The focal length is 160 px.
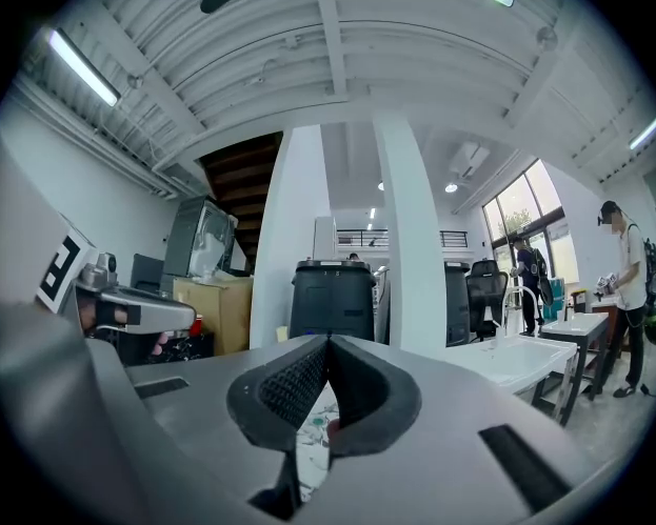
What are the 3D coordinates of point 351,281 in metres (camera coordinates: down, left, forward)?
(0.121, -0.148, 1.005)

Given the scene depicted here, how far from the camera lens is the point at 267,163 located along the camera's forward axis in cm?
178.8

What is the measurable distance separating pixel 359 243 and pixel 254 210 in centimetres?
474.3

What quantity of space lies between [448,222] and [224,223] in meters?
7.196

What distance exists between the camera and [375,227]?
6361 mm

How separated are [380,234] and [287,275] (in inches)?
223.19

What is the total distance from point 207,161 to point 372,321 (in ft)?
9.154

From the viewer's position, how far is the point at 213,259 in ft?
4.817

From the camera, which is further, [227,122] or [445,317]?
[227,122]

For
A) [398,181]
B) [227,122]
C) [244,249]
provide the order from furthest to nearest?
[244,249], [227,122], [398,181]

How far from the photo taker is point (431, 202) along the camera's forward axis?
686mm

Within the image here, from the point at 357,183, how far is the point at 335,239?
362.5 centimetres

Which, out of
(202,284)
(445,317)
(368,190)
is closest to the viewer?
(445,317)

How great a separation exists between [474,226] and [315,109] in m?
6.664

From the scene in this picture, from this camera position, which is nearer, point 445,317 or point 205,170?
point 445,317

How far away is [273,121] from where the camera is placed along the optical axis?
1.181 m

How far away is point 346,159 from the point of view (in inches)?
163.53

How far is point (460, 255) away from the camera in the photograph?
5.013m

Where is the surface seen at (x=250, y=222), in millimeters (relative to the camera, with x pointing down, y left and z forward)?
(-670, 1315, 2482)

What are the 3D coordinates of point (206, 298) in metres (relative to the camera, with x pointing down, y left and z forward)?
(0.209, 0.693, 0.776)

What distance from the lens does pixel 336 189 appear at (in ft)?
17.658

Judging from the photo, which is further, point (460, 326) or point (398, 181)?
point (460, 326)

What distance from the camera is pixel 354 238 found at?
20.903 ft
